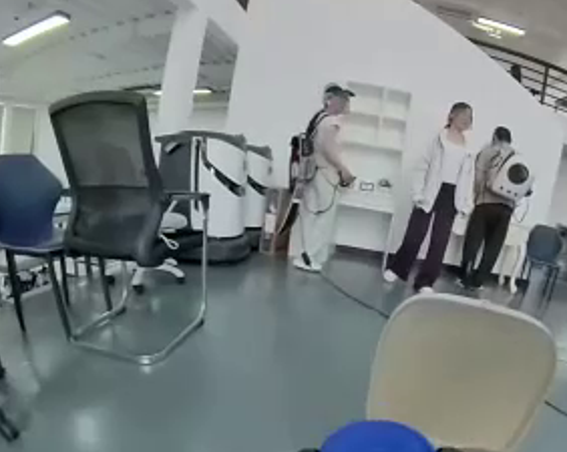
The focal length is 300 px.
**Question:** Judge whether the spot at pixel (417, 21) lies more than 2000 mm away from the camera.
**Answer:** Yes.

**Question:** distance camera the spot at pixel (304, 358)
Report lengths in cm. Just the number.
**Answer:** 124.4

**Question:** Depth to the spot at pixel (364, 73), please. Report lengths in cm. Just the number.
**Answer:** 331.9

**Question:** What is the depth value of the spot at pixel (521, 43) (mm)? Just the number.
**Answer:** 6005

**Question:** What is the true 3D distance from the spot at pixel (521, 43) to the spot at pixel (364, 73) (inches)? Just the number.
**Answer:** 253.5

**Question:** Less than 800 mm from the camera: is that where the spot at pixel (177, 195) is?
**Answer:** No.

